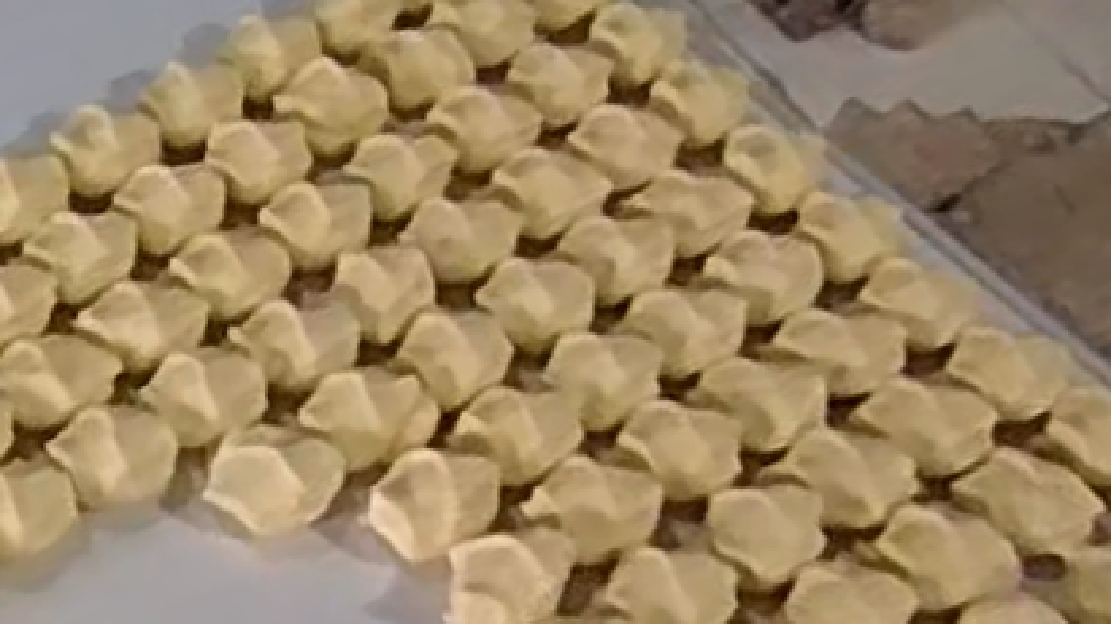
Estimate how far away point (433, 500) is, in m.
0.69
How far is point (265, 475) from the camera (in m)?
0.70
